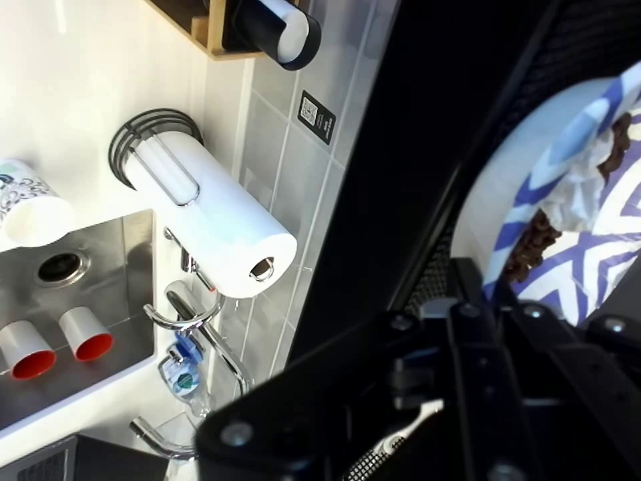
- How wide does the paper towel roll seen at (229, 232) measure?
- Roughly 12 centimeters
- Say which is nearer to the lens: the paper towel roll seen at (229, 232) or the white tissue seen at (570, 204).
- The white tissue
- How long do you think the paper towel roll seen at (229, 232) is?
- Roughly 31 centimeters
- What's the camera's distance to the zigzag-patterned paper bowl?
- Roughly 23 centimeters
